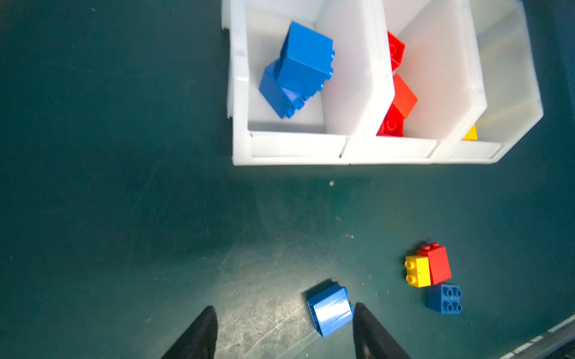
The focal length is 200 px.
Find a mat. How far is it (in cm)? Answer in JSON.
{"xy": [124, 217], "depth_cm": 16.7}
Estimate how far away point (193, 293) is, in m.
0.177
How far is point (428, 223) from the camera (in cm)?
27.1
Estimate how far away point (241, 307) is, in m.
0.187
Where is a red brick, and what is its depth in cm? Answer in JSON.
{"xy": [437, 264], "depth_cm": 24.9}
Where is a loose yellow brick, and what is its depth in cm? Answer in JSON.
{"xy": [417, 271], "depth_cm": 23.9}
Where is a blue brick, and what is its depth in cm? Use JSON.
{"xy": [330, 309], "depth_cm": 20.0}
